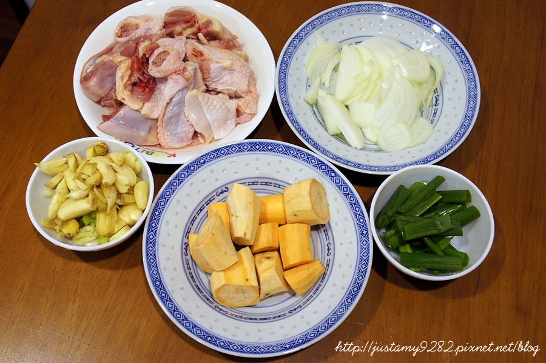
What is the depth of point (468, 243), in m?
0.573
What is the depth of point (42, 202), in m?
0.583
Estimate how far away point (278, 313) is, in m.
0.588
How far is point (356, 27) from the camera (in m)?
0.662
